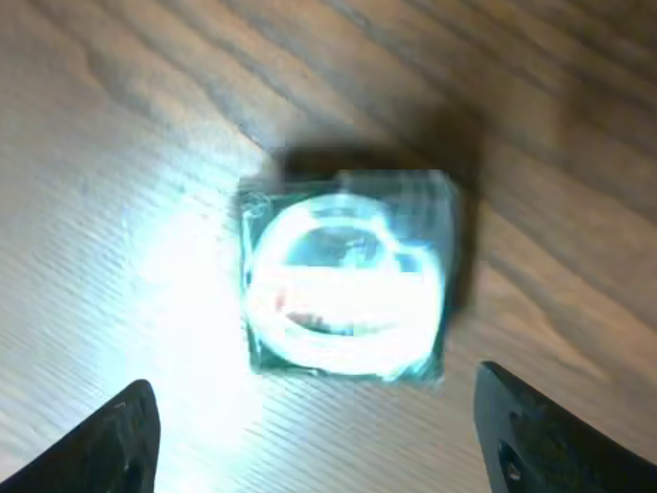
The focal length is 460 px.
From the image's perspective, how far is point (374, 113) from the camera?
0.482 ft

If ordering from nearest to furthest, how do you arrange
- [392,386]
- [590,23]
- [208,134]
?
[590,23] → [208,134] → [392,386]

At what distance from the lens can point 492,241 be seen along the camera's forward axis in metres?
0.156

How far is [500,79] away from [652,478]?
0.372 ft

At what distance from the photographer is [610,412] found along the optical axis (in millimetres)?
172

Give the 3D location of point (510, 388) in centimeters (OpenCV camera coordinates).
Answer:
(3.1, 2.4, 8.2)

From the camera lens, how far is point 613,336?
162 mm

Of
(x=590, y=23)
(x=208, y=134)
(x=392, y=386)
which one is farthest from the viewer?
(x=392, y=386)

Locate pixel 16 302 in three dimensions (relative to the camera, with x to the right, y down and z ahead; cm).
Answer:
(-13.6, 2.4, 19.3)

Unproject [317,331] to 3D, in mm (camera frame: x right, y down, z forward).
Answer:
(-4, 26, 144)

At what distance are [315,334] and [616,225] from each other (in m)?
0.100

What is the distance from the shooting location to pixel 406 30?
0.452ft

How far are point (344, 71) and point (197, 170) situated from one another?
6.1cm

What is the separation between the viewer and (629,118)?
13.9 cm

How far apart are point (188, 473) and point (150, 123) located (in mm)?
158

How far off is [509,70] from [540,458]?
0.357 ft

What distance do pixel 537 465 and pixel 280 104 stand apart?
0.396 ft

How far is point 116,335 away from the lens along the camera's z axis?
19.1cm

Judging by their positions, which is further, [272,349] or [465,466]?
[465,466]

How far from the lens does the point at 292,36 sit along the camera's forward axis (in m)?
0.142

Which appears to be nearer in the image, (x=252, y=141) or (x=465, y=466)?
(x=252, y=141)

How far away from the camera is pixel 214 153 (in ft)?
0.518
